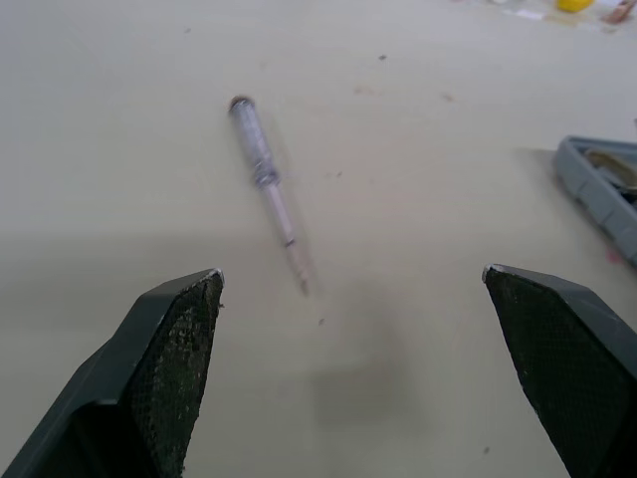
How far does the camera sit from the point at (316, 375) (meters)?
Answer: 0.124 metres
Looking at this photo, what's the depth of the point at (551, 301) (meters)?
Answer: 0.076 metres
How far from the camera would you say the point at (612, 378) is (meters)?
Answer: 0.060 metres
How much farther away does the point at (234, 197) sit than the point at (559, 454) (meters)?
Answer: 0.093 metres
